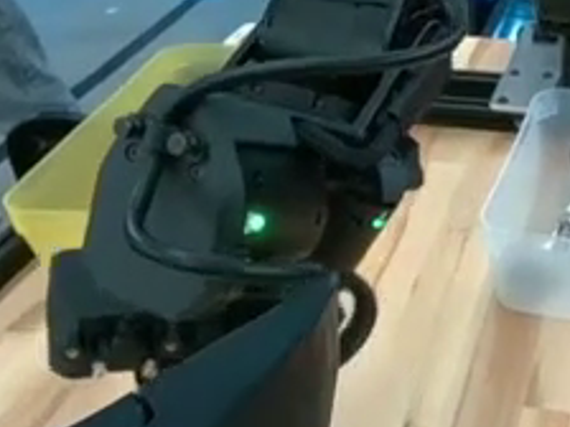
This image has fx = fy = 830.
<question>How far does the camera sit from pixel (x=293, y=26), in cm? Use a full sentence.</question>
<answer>The range from the camera to pixel (x=293, y=26) is 34.1 centimeters.</answer>
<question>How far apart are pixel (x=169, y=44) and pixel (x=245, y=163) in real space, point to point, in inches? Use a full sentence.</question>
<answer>Going straight from pixel (x=169, y=44) to pixel (x=245, y=163) covers 113.4 inches.</answer>
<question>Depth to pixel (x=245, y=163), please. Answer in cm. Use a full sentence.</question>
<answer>The distance between the lens and pixel (x=245, y=163) is 27.8 centimeters.</answer>
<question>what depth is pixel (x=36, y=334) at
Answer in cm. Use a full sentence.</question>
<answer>The depth of pixel (x=36, y=334) is 56.2 centimeters.</answer>
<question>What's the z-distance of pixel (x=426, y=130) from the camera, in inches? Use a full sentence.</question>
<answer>The camera is separated from pixel (x=426, y=130) by 27.5 inches.</answer>
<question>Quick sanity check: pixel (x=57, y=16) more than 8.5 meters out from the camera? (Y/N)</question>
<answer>N</answer>
